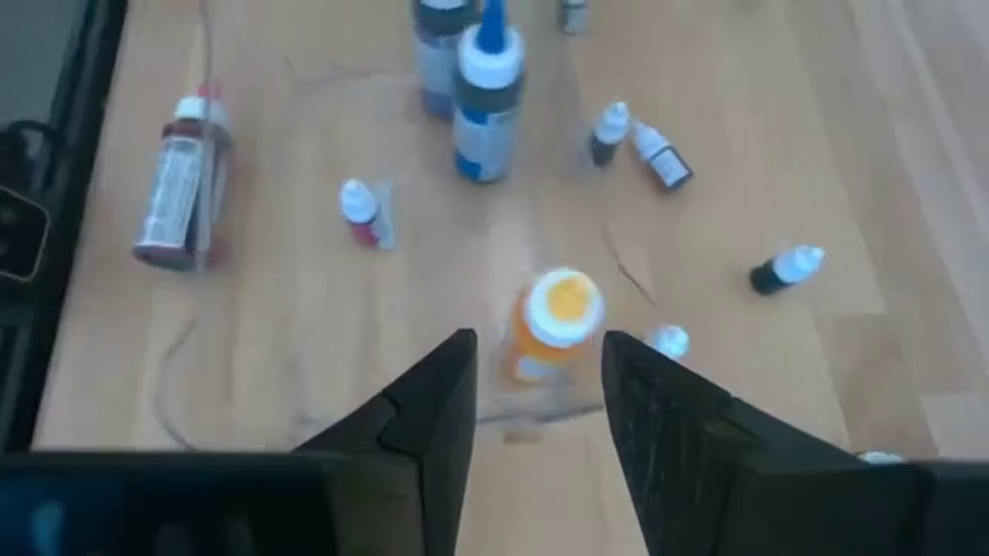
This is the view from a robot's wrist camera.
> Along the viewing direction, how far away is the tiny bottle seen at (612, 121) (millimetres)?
That's 285 mm.
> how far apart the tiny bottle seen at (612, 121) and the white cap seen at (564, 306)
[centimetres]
Close to 15.1 cm.
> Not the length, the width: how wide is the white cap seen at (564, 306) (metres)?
Roughly 0.028 m.
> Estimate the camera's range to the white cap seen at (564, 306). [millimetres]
Maybe 179 mm.
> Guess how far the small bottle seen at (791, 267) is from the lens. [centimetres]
Looks like 26.6 cm.
